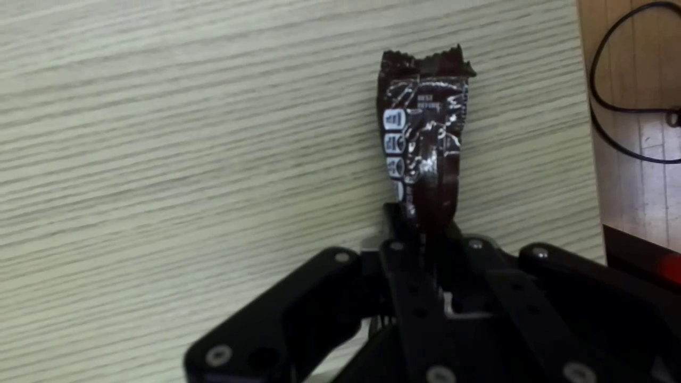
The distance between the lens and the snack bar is 141 mm.
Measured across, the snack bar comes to 29 mm.
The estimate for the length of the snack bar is 62 mm.
